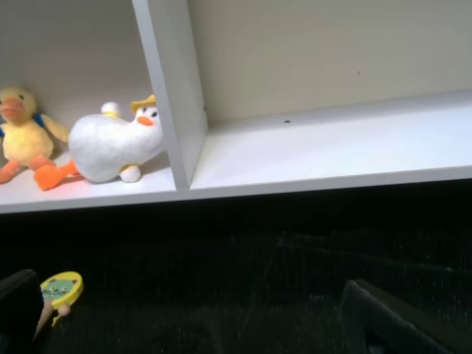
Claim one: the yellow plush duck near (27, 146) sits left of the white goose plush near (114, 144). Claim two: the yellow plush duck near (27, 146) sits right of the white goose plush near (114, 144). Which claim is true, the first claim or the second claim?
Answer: the first claim
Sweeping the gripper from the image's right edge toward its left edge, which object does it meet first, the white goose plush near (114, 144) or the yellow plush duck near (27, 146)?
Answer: the white goose plush
